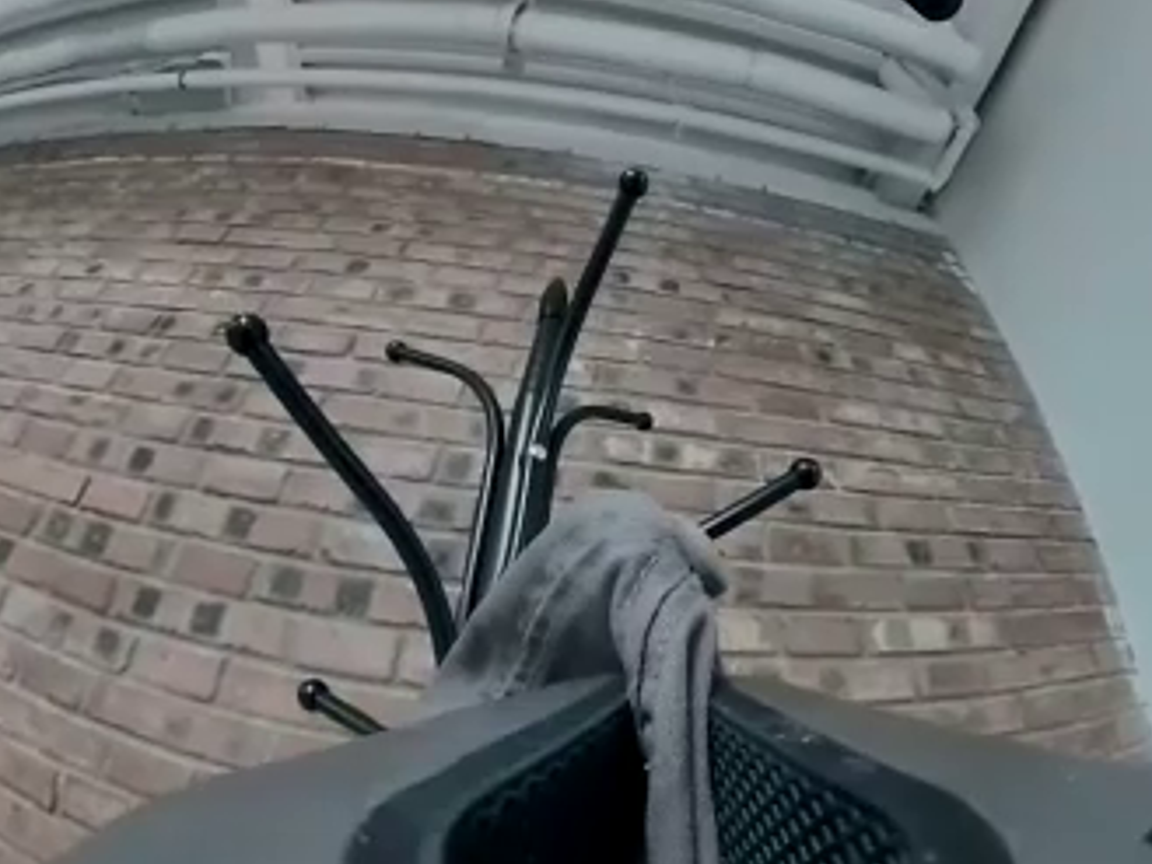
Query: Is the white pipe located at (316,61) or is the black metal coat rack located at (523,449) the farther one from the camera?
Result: the white pipe
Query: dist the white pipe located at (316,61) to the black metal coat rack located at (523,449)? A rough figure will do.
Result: 55 inches
